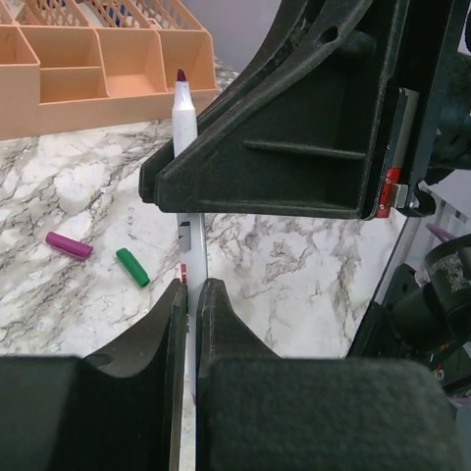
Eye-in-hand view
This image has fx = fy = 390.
When swapping the white pen at pixel (183, 113) and the purple pen cap at pixel (69, 243), which object travels toward the right of the frame: the purple pen cap at pixel (69, 243) or the white pen at pixel (183, 113)?
the purple pen cap
Suppose the picture is mirrored left-to-right. Is the white pen at pixel (183, 113) then to the left or right of the purple pen cap at pixel (69, 243)?
left
When a scanner sweeps this picture from top to bottom, does it reach the white pen at pixel (183, 113) earlier than the purple pen cap at pixel (69, 243)?
yes
Lowering the maximum range of a depth filter until one of the green pen cap at pixel (131, 265) or the white pen at pixel (183, 113) is dropped, which goes first?
the green pen cap
Which side of the photo, top or bottom, should a crop start from so that the purple pen cap at pixel (69, 243) disappears before the white pen at pixel (183, 113)?
bottom
If the robot turned its wrist camera as little as possible so that the green pen cap at pixel (131, 265) just slipped out of view, would it turn right or left?
right
